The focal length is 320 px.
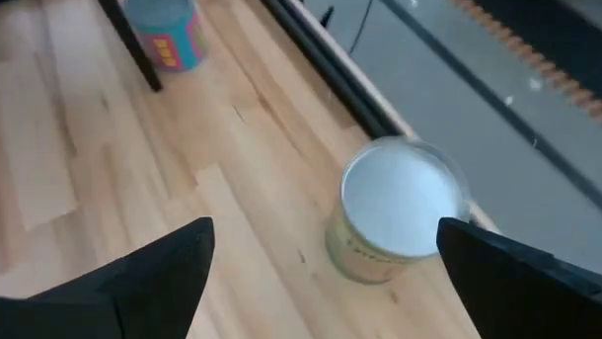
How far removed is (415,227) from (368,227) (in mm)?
25

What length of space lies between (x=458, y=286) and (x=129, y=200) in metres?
0.258

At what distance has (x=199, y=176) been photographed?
0.280 m

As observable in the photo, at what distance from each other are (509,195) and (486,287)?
1.397 metres

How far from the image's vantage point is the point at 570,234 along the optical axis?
117.9 centimetres

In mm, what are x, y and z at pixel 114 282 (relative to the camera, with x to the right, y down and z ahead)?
(-37, 22, 62)

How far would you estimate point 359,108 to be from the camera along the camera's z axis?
11.97 inches

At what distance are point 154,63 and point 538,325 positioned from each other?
0.355 metres

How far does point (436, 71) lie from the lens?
5.018 ft

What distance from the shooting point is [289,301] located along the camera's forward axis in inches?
9.20

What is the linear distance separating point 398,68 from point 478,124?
440 millimetres

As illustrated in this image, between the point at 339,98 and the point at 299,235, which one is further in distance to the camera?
the point at 339,98

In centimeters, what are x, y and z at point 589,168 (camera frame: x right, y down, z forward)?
(118.3, -0.4, 130.7)

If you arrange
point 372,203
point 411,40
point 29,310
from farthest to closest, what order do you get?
point 411,40 > point 372,203 > point 29,310

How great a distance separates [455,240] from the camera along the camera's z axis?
0.320 feet

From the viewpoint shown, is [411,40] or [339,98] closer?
[339,98]

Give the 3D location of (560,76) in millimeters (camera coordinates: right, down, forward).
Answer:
(1238, -443, 1530)

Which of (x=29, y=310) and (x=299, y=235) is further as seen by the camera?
(x=299, y=235)

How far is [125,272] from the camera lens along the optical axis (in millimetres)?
67

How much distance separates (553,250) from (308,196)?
4.238ft

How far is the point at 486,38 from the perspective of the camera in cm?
164.1

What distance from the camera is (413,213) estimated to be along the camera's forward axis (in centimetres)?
17.1

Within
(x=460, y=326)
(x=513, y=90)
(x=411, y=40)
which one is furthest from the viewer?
(x=411, y=40)
